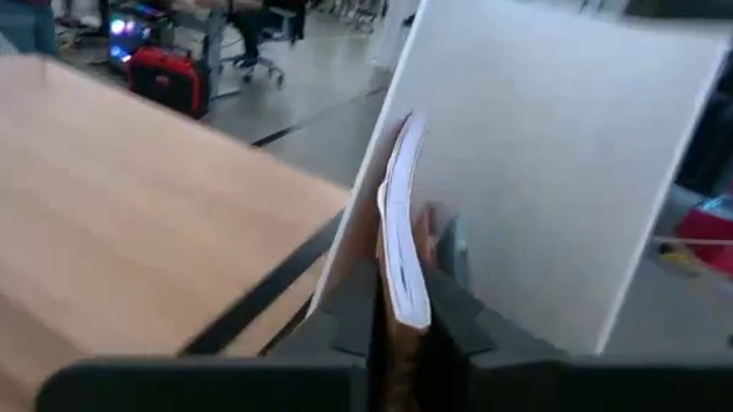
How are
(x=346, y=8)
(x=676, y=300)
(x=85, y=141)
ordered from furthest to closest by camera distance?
(x=346, y=8), (x=676, y=300), (x=85, y=141)

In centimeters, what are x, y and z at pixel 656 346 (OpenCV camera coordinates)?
(135.3, 65.7, 194.0)

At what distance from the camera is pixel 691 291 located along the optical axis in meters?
2.471

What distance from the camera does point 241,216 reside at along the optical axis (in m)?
0.245

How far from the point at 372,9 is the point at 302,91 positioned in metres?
1.430

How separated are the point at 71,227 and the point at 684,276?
3.276m

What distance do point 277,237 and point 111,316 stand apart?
0.306 feet

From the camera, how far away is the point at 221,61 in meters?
2.961

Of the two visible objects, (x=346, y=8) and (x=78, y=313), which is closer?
(x=78, y=313)

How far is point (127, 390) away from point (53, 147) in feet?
0.974

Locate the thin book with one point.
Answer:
[401, 249]

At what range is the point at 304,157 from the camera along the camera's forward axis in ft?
8.709

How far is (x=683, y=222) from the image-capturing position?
302.1 cm

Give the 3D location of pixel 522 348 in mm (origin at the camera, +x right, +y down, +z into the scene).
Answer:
(23, 21, 61)

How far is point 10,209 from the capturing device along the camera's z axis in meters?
0.202

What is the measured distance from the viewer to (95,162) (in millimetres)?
256

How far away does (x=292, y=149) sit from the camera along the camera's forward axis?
2.719 meters

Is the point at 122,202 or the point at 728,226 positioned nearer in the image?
the point at 122,202
